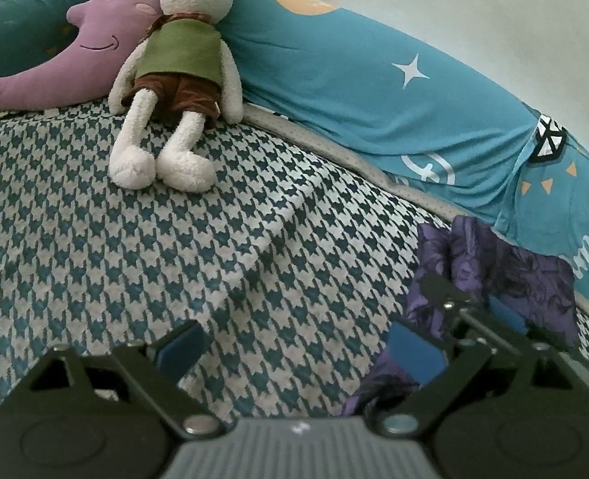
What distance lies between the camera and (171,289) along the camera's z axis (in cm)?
26.0

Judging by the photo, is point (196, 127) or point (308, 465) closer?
point (308, 465)

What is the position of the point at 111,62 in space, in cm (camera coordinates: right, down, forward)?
(-24.6, -23.8, 35.7)

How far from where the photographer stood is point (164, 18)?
0.355m

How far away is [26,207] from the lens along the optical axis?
0.840ft

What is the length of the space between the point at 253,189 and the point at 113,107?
0.225 meters

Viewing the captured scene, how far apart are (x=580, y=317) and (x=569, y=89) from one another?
13.74 inches

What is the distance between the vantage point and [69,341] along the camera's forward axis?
202 millimetres

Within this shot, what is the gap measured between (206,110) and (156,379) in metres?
0.337

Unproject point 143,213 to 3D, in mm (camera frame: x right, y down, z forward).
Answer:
(-145, -25, 301)

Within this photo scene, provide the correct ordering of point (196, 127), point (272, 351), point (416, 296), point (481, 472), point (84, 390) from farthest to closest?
1. point (196, 127)
2. point (416, 296)
3. point (272, 351)
4. point (84, 390)
5. point (481, 472)

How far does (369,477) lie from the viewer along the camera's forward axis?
45mm

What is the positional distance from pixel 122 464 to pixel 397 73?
0.459 meters

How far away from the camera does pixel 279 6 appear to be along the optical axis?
1.318ft

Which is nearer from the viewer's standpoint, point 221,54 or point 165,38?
point 165,38

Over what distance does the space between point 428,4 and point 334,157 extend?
11.64 inches

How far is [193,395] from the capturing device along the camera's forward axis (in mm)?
204

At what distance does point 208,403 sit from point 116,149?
25.3 centimetres

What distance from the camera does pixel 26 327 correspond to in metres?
0.192

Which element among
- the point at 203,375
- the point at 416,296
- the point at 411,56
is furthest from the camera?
the point at 411,56

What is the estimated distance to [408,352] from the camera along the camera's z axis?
0.123 m

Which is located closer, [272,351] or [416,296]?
[272,351]

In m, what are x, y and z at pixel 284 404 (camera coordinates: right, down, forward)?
(-0.008, 0.118, 0.220)
